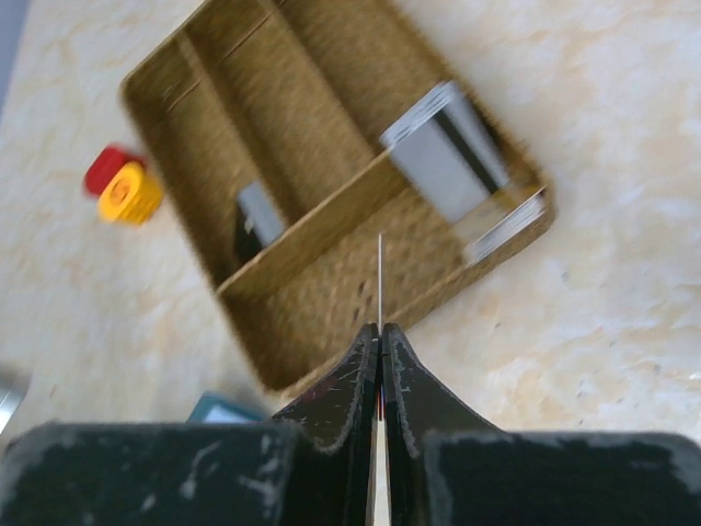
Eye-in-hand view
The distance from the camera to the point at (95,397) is 512 mm.
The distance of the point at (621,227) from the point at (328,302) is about 237 mm.
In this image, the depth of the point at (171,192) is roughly 441 mm.
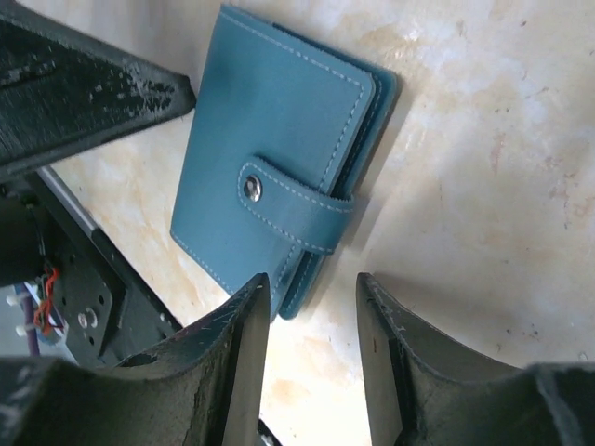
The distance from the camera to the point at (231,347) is 85 mm.
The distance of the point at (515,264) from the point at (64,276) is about 286 mm.
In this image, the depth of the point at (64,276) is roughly 289 mm.
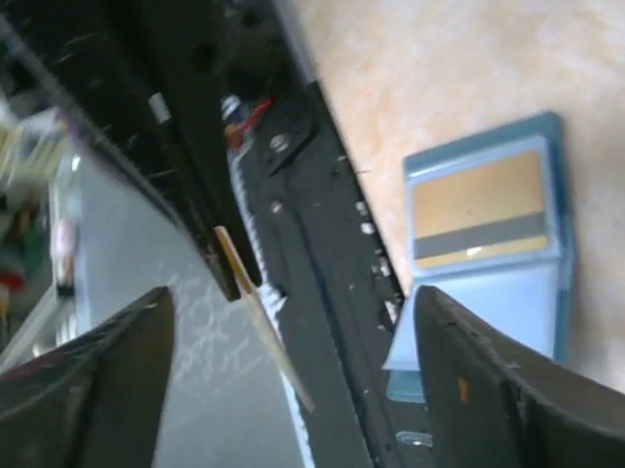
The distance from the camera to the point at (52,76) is 132 mm.
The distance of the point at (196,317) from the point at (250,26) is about 284 mm.
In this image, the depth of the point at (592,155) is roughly 295 mm.
